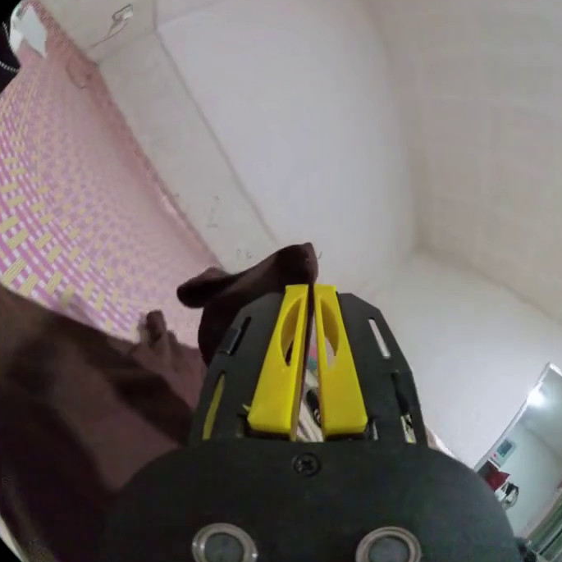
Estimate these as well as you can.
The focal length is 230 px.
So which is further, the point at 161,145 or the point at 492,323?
Comparing the point at 492,323 and the point at 161,145, the more distant object is the point at 492,323.
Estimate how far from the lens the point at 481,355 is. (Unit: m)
The point at 481,355 appears at a camera distance of 1.47 m.
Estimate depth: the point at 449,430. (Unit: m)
The depth of the point at 449,430 is 1.27 m.
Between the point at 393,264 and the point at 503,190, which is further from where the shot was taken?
Of the point at 503,190 and the point at 393,264, the one with the larger depth is the point at 393,264.
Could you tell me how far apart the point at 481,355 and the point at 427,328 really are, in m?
The distance from the point at 481,355 to the point at 427,328 is 0.59 m.
